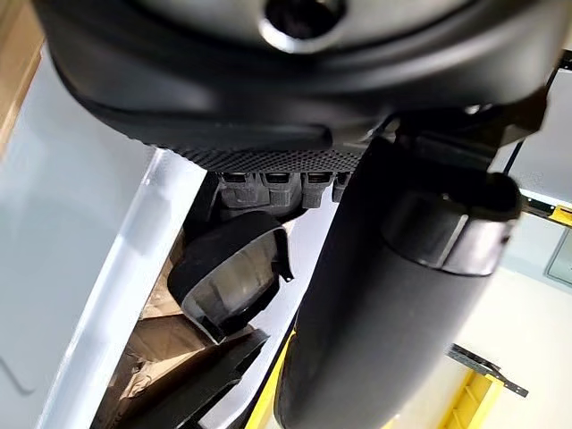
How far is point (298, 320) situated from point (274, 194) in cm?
7.9

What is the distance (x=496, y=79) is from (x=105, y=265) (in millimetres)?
232

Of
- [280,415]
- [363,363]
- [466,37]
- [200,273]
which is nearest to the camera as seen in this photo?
[466,37]

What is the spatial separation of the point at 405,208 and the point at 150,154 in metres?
0.194

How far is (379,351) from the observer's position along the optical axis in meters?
0.062

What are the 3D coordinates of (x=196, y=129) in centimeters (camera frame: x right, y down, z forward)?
(-2.1, -2.0, 5.5)

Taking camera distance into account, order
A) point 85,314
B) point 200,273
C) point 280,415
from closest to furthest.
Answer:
point 280,415 < point 85,314 < point 200,273

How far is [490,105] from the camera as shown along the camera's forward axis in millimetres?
47

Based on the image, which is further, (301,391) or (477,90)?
(301,391)

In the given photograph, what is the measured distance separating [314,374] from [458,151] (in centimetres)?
6.3

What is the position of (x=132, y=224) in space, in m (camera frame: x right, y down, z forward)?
(-0.114, -0.002, 0.185)

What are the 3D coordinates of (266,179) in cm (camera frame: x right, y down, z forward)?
(-1.5, -2.2, 12.2)

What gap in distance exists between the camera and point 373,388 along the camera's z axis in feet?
0.224

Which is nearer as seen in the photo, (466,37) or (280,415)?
(466,37)

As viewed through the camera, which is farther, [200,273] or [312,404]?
[200,273]

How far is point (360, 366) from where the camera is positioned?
6.5 cm

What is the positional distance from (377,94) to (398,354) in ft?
0.178

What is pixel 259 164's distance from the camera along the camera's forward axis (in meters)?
0.090

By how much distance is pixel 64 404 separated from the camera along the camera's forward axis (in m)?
0.186

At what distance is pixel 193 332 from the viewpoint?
0.357 meters

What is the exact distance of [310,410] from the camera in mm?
78

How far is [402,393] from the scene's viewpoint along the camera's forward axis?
68mm

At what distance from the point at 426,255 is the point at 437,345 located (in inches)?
0.96
